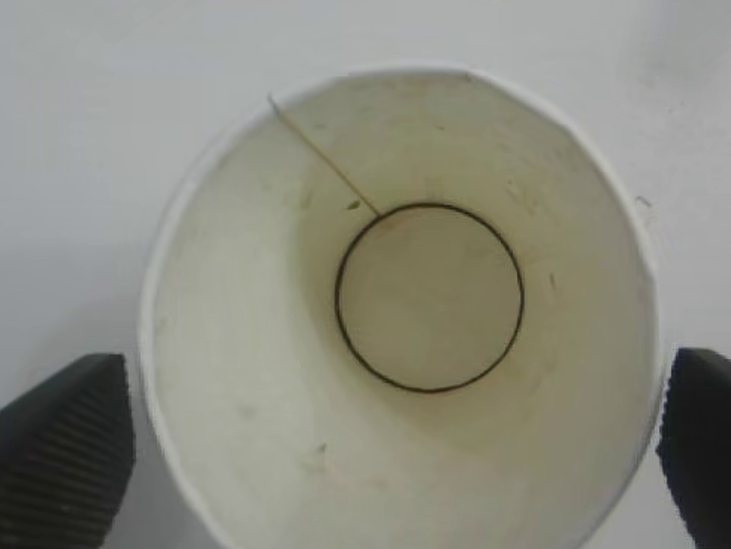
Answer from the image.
**Assess if the spot at [706, 329] is at a larger distance from the camera than the spot at [120, 305].**
No

**From the camera's point of view, is the spot at [221, 54] more than 50 cm away?**
No

**What's the distance from my viewpoint to the spot at [517, 48]?**
Roughly 22.9 cm

